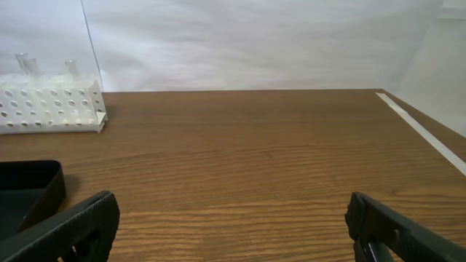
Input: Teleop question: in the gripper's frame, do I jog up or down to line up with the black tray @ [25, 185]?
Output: down
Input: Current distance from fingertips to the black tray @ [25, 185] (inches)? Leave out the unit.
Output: 13.7
